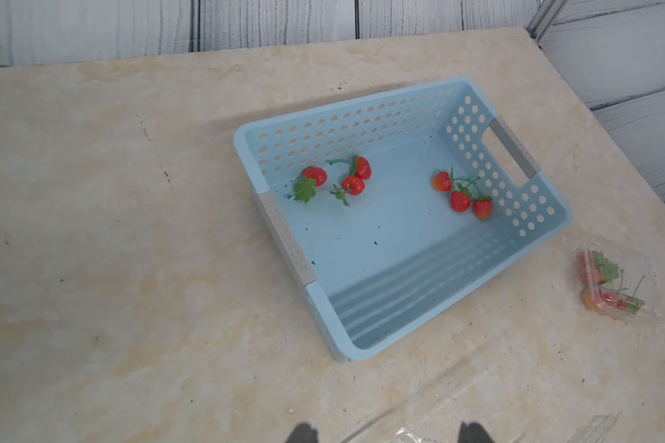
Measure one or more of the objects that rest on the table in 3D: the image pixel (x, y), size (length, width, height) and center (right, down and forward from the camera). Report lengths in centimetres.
light blue plastic basket: [370, 272]; [34.5, 21.0, 8.2]; [10.0, -2.6, 36.6] cm

